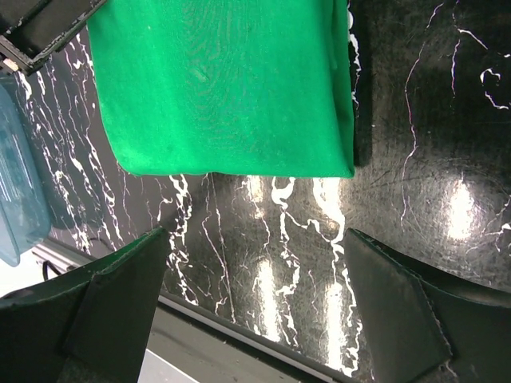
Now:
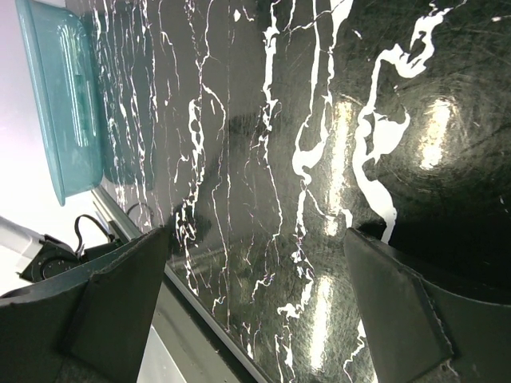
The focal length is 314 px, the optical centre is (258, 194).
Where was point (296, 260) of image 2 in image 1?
[285, 257]
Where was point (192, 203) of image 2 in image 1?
[181, 234]
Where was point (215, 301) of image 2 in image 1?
[217, 303]
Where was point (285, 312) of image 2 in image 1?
[282, 292]
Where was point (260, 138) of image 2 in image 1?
[243, 182]
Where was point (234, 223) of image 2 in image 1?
[227, 242]
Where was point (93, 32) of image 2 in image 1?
[19, 92]
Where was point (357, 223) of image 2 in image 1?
[323, 227]
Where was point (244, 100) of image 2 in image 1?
hidden
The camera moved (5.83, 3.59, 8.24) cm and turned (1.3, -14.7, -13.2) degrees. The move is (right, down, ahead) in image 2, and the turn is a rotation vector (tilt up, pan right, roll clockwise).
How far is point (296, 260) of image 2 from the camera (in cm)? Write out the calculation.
Match in image 1: (285, 257)
Lens distortion: small
With the camera's turn undone = (285, 257) rotated by (-1.3, 14.7, 13.2) degrees = (352, 282)
Parallax in x = 352 − 296 = 56 px
Pixels from centre = 352 − 258 = 94 px
Depth = (focal length × move right − pixels from centre × move ahead) / parallax = (314 × 5.83 − 94 × 8.24) / 56 = (1830.62 − 774.56) / 56 = 1056.06 / 56 = 18.9 cm
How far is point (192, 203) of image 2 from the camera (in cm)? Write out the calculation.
Match in image 1: (181, 234)
Lens distortion: small
With the camera's turn undone = (181, 234) rotated by (-1.3, 14.7, 13.2) degrees = (255, 231)
Parallax in x = 255 − 192 = 63 px
Pixels from centre = 255 − 258 = -3 px
Depth = (focal length × move right − pixels from centre × move ahead) / parallax = (314 × 5.83 − (-3) × 8.24) / 63 = (1830.62 − (-24.72)) / 63 = 1855.34 / 63 = 29.4 cm
